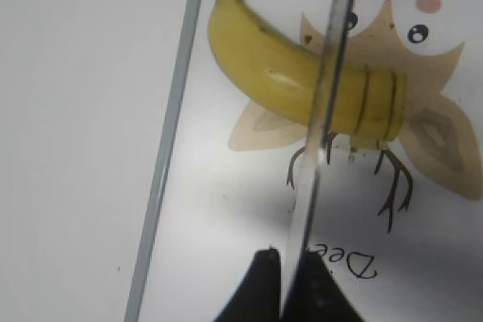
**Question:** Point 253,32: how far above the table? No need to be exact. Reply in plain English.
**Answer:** Relative to the table, the height of point 253,32 is 1 inch.

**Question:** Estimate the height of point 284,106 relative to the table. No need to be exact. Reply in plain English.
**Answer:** Measured up from the table, point 284,106 is at 1 inch.

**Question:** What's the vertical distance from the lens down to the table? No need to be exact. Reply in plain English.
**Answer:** The camera is 10 inches above the table.

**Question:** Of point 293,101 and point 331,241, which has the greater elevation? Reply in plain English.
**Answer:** The one that's higher is point 293,101.

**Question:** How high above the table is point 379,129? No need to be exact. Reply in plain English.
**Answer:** Relative to the table, the height of point 379,129 is 1 inch.

